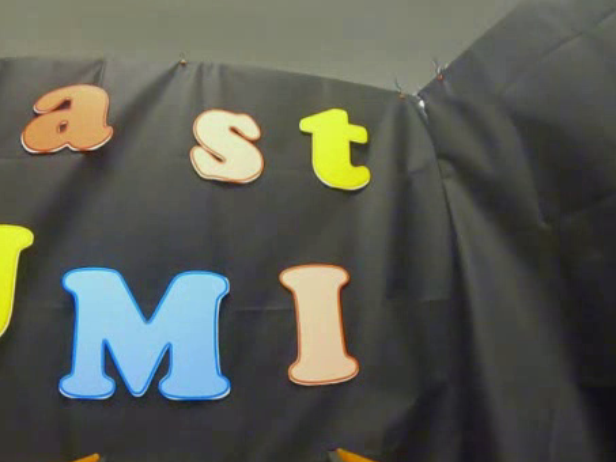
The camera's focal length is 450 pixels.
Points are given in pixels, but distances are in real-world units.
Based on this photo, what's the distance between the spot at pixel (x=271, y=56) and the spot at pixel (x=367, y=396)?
88.8 inches

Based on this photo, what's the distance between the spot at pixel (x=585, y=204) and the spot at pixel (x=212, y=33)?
86.2 inches

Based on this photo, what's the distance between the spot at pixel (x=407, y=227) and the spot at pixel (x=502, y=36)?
28.5 inches

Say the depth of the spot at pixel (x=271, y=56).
96.7 inches

